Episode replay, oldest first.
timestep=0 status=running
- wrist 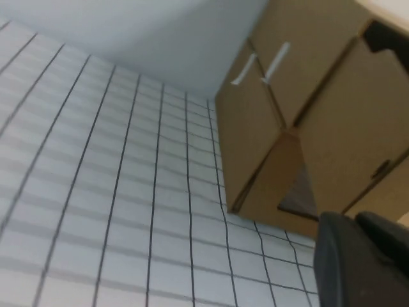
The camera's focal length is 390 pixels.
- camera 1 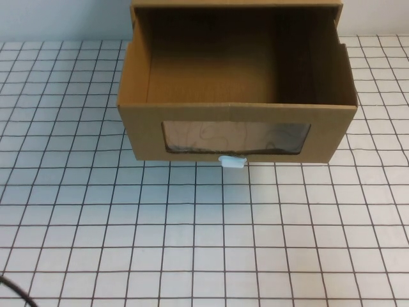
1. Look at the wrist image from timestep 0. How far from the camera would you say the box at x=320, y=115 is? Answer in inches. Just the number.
15.4
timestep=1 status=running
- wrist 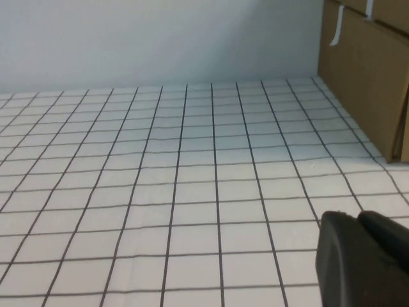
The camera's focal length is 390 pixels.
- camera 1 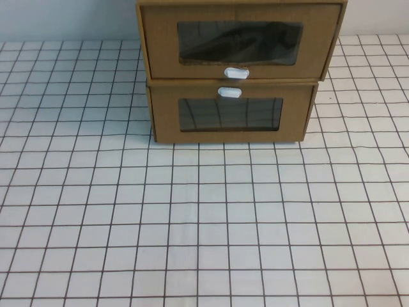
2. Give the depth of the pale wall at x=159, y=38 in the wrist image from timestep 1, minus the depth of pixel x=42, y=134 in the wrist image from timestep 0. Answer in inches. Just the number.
7.9
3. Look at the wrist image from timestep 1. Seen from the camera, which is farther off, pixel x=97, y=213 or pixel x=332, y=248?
pixel x=97, y=213
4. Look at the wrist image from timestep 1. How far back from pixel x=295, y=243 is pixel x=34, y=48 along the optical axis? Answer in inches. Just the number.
13.7
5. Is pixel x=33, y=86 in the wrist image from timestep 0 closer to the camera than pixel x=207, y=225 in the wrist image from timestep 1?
No.
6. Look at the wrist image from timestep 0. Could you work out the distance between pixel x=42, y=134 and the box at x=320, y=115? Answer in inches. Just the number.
12.8
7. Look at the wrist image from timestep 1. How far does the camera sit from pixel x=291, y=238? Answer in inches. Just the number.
13.7
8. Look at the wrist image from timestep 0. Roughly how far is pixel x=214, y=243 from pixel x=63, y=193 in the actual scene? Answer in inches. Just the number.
7.0
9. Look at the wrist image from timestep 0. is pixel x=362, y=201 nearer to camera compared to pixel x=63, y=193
Yes.
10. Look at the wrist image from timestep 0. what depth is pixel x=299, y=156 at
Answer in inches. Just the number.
17.7
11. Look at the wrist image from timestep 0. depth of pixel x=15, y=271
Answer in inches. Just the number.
13.2
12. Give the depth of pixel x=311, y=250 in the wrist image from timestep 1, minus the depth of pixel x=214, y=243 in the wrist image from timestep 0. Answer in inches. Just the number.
-4.7
